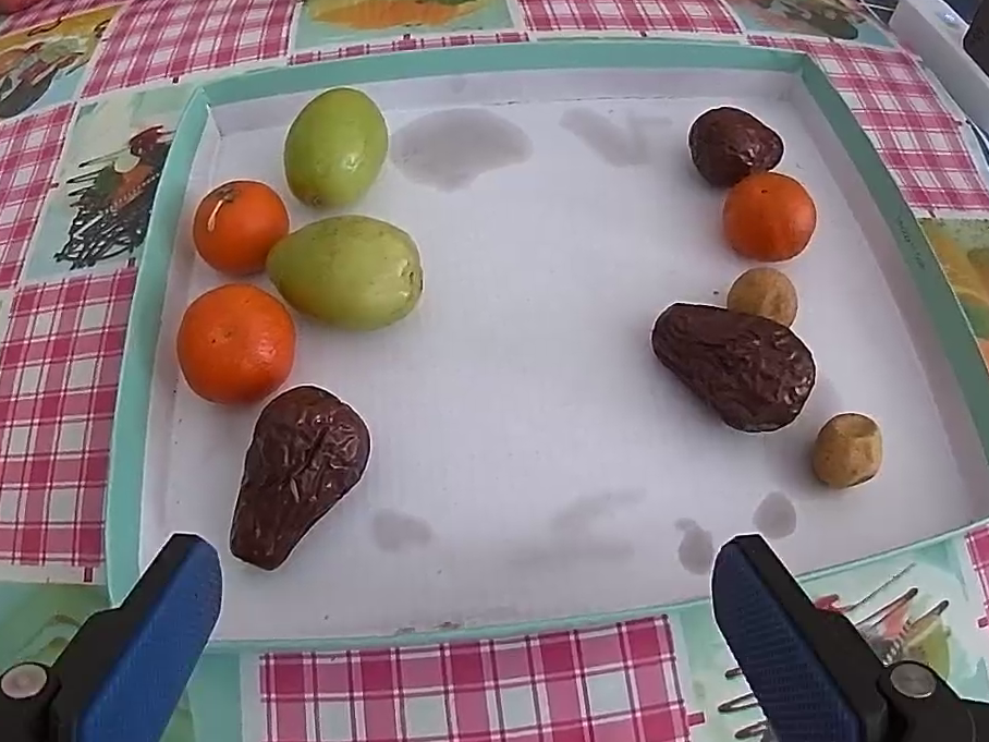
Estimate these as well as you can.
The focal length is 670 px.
Input: Which side of the image, right or left, is nearer to the smaller tangerine located at (769, 217)?
A) left
B) right
Output: B
Input: Tracing a straight line with your finger from the smaller tangerine located at (769, 217) toward the wrinkly dark brown fruit located at (297, 473), do you move left or right?
A) right
B) left
Output: B
Input: Which way, left or right, should the robot turn its wrist to bring the wrinkly dark brown fruit located at (297, 473) to the middle of the picture?
A) left
B) right
Output: A
